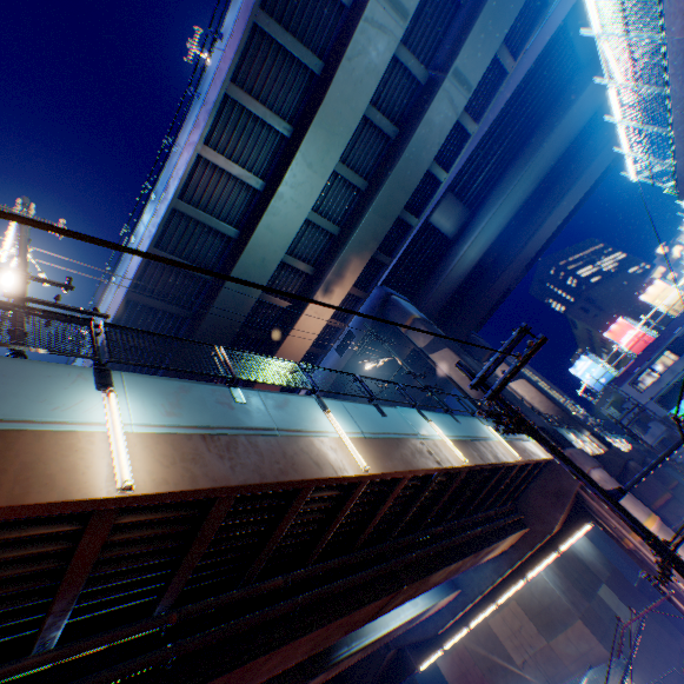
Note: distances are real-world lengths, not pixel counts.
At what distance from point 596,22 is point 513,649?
35838 millimetres

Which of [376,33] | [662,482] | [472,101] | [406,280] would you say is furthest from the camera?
[662,482]

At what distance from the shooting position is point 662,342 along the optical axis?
4217 cm

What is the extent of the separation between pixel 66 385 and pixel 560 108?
109 ft

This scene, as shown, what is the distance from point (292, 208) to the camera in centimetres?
1878

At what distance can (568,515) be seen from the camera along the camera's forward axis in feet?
62.5

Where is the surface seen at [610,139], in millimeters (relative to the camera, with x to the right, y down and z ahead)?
(21625, -16254, 30379)

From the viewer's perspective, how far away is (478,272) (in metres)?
35.1

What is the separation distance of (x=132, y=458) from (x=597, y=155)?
127 ft

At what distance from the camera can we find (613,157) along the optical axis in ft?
105

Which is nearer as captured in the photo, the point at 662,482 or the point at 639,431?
the point at 662,482

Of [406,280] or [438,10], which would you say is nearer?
[438,10]

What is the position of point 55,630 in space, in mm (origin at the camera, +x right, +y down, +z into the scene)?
(-4248, 4294, 5568)

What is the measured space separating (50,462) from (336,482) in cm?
493

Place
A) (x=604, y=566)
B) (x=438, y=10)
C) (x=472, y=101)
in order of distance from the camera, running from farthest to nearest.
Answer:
(x=604, y=566), (x=472, y=101), (x=438, y=10)

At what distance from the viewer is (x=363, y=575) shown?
10.0 meters

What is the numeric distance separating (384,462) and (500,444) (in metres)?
8.93

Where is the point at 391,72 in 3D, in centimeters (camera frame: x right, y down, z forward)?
(246, -1330, 1889)

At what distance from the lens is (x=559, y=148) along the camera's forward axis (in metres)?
28.0

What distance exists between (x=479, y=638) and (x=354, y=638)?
67.1 ft

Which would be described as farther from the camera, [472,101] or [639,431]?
[639,431]

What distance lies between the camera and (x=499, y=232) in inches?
1195

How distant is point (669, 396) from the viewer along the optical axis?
41.3 meters
